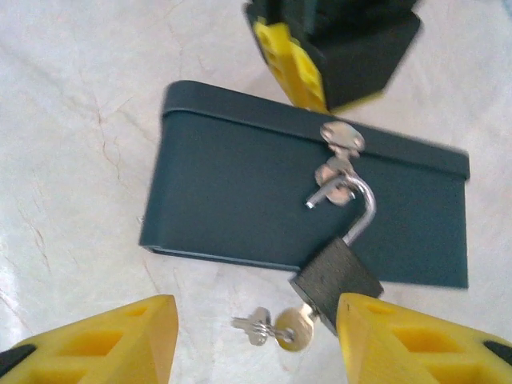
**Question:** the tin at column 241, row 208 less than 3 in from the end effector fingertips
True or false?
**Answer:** true

